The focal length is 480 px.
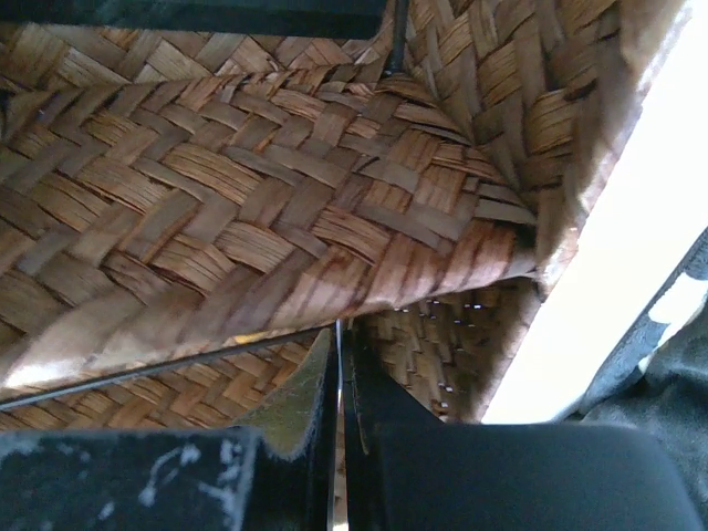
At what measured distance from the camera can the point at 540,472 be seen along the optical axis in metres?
0.032

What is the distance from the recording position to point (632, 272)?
0.833 feet

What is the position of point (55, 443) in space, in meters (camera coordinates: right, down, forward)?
(-0.021, 0.013, 0.034)

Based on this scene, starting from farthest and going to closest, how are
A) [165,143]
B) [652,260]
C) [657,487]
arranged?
[652,260]
[165,143]
[657,487]

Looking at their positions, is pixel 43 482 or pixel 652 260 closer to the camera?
pixel 43 482

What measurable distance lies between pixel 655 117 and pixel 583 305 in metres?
0.118

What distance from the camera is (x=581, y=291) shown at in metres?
0.251

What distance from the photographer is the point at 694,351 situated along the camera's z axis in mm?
285

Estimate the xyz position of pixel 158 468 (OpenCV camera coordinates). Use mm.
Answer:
(-16, 16, 38)

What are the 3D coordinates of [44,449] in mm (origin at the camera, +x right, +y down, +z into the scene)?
(-22, 13, 33)

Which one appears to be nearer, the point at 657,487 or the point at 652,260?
the point at 657,487

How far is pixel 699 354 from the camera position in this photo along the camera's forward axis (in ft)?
0.925

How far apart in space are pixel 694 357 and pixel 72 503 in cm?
34.2

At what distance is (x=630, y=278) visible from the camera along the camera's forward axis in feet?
0.845

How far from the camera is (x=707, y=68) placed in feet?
0.539

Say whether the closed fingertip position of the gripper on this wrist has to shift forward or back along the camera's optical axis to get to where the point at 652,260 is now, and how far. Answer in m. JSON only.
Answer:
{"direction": "forward", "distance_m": 0.103}

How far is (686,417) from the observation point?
28.6 centimetres

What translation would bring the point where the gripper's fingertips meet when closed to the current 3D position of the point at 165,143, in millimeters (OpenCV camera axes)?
(-43, -52, -31)

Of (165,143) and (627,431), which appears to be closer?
(627,431)

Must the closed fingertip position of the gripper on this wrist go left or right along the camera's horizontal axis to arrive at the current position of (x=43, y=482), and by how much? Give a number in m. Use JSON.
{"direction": "left", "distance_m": 0.017}

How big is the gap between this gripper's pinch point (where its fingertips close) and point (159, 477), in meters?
0.111

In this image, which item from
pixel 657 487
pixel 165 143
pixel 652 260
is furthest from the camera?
pixel 652 260

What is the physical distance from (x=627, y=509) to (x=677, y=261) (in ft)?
0.925

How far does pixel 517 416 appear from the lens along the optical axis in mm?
362

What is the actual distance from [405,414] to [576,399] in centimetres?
34.8
